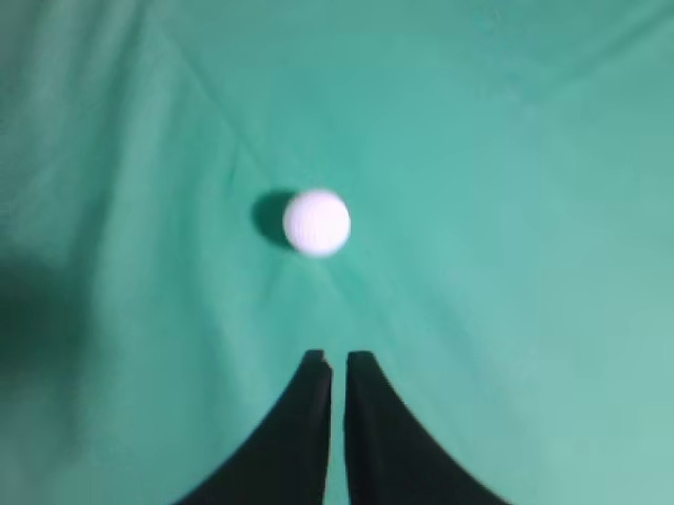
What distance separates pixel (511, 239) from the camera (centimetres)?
33.0 centimetres
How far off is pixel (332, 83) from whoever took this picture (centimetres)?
38.8 centimetres
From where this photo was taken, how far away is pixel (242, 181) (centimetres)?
36.5 centimetres
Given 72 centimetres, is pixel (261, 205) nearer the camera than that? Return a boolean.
true
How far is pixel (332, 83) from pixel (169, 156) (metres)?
0.132 metres
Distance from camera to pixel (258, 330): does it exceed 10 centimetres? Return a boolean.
true
